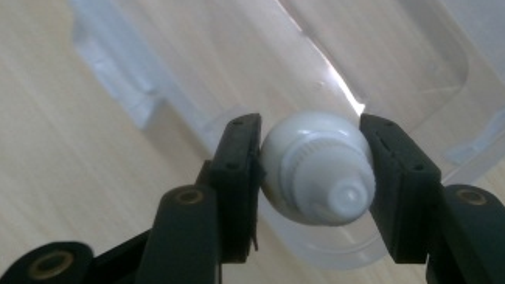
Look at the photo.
Query: Give your best guess for how wide the white bottle seen at (319, 168) is. In centimetres, please. Return JSON.
Result: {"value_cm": 3}
